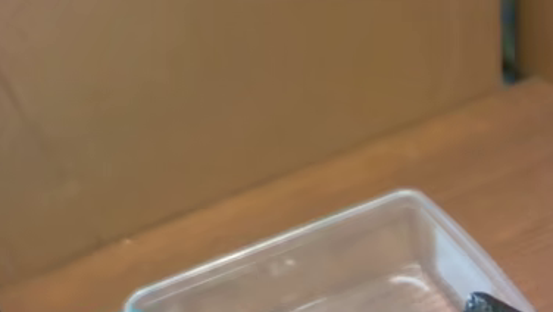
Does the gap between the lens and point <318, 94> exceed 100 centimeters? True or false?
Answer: false
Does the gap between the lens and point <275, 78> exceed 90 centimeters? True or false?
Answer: false
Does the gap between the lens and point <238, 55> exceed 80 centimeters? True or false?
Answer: false
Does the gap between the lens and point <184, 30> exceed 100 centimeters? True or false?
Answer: false
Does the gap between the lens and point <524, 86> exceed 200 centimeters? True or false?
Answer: false
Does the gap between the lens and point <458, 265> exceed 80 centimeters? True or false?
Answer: false
